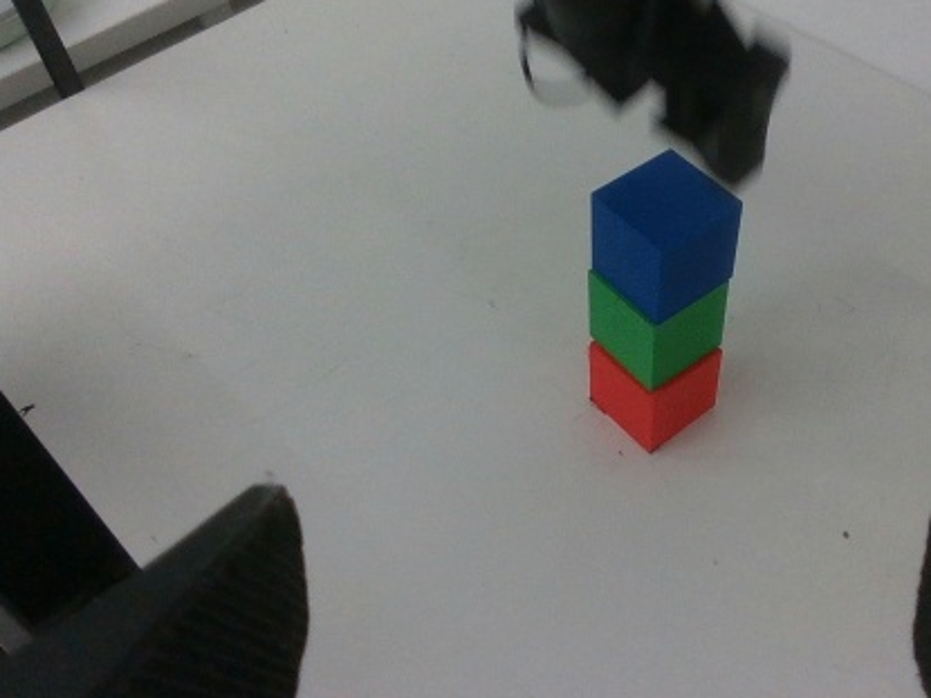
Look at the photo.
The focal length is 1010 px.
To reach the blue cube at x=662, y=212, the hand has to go right.
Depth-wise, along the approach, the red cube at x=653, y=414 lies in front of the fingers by 36.9 cm.
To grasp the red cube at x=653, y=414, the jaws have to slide right.
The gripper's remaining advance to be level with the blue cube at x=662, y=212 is 33.5 cm.
